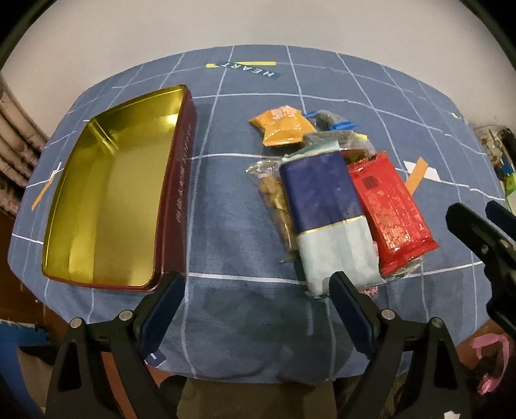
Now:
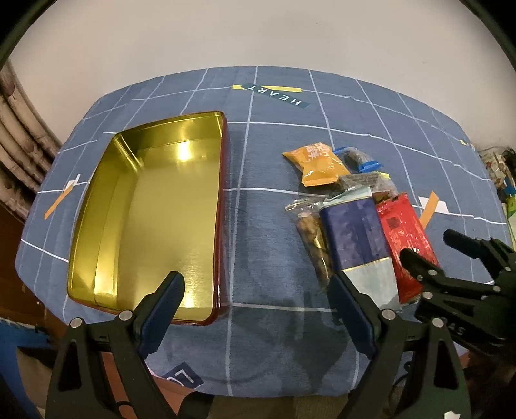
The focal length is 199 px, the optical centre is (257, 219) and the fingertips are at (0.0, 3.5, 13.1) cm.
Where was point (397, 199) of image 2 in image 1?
[374, 158]
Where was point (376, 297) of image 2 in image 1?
[349, 267]
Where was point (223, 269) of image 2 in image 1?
[180, 236]
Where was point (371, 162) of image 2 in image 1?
[345, 123]
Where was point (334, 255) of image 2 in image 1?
[294, 216]
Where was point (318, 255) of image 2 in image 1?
[279, 217]
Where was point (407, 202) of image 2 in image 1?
[387, 162]
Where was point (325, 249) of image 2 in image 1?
[287, 210]
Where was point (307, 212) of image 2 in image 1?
[267, 173]
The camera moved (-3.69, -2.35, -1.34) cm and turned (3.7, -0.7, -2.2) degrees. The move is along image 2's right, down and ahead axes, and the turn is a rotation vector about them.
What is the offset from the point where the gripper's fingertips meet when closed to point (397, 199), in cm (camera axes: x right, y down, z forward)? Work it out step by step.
Match in image 1: (374, 158)
Lens distortion: too large to triangulate
Depth by eye ≈ 18.9 cm
Right of the camera ≈ 16.2 cm
Down from the camera ≈ -2.3 cm
Offset = (right, down, depth) - fingertips = (16.2, -2.3, 18.9) - (0.0, 3.5, 13.1) = (16.2, -5.8, 5.8) cm
Would closing now pinch that exact spot? no
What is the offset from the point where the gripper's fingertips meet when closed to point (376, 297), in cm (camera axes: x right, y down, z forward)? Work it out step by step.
Match in image 1: (349, 267)
Lens distortion: too large to triangulate
Depth by eye ≈ 13.6 cm
Right of the camera ≈ 10.0 cm
Down from the camera ≈ 6.6 cm
Offset = (right, down, depth) - fingertips = (10.0, 6.6, 13.6) - (0.0, 3.5, 13.1) = (10.0, 3.1, 0.5) cm
Would closing now pinch that exact spot? no
